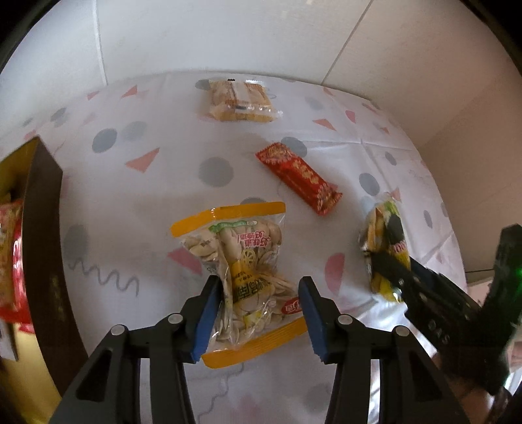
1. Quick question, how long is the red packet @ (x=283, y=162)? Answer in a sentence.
End to end, the red packet @ (x=283, y=162) spans about 3.1 in.
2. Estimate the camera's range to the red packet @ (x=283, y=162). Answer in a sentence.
The red packet @ (x=283, y=162) sits 6.5 in from the camera.
